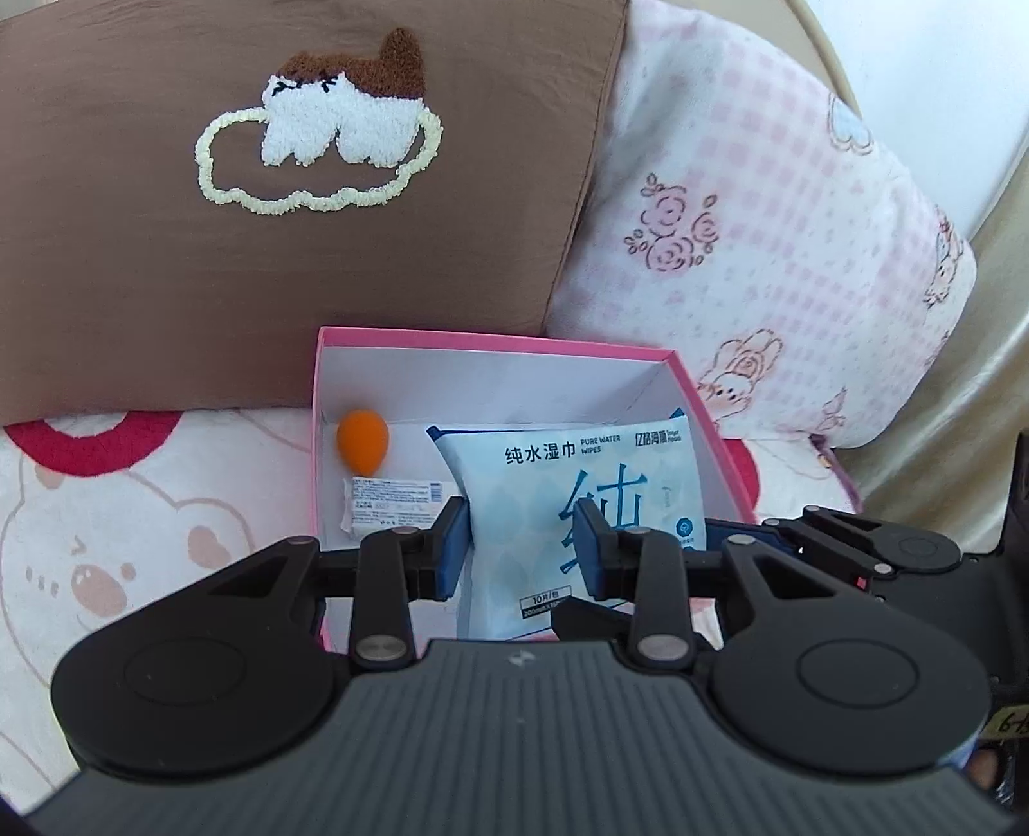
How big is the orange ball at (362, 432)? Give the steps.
True span ≈ 4.9 cm
Edge pixels: (362, 409), (362, 476)
Apparent span = 476 - 409 = 67 px
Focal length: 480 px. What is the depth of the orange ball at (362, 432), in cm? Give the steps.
Depth = focal length × true span / apparent span = 480 × 4.9 / 67 = 35.1 cm
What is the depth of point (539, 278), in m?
0.344
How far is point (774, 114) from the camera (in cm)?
28.3
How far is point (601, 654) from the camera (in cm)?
5.9
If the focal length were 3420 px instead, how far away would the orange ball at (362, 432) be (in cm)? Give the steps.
Depth = focal length × true span / apparent span = 3420 × 4.9 / 67 = 250.1 cm
